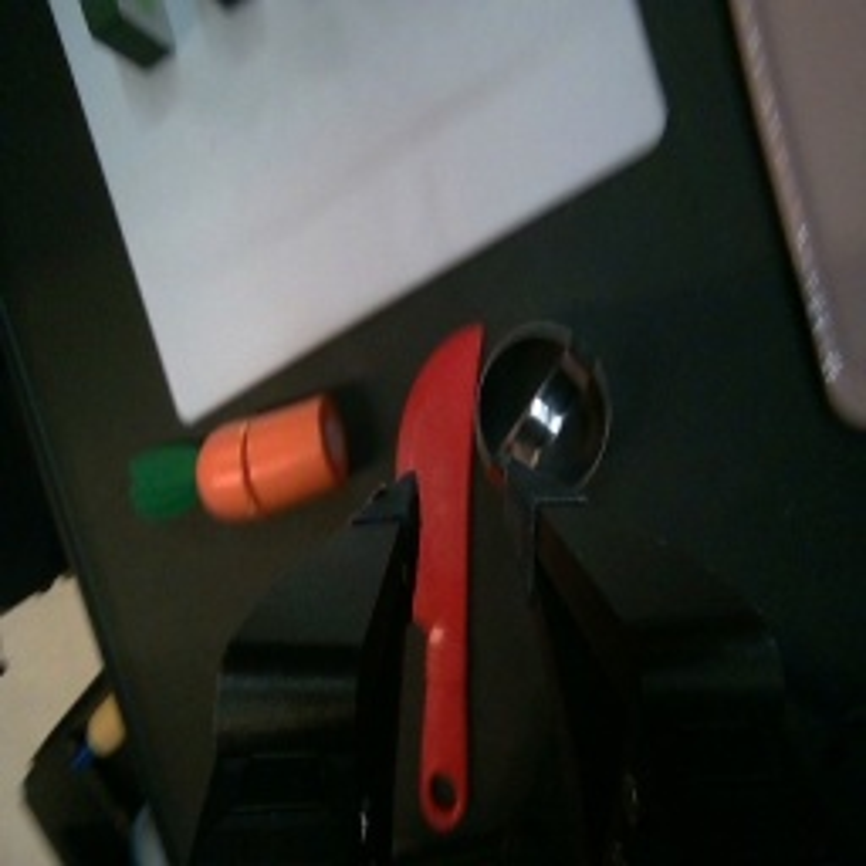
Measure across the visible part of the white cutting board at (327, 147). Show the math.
Actual size ~ 28.3 cm
Endpoints: (119, 212), (646, 48)
Size in pixels = sqrt((646 - 119)**2 + (212 - 48)**2) = 552 px
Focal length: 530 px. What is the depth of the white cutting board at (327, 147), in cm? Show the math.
Distance = focal length * actual size / size in pixels = 530 * 28.3 / 552 = 27.2 cm
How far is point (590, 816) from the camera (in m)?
0.10
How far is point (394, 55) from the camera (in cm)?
25.3
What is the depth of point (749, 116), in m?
0.22
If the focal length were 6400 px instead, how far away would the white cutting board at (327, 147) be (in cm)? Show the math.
Distance = focal length * actual size / size in pixels = 6400 * 28.3 / 552 = 328.1 cm
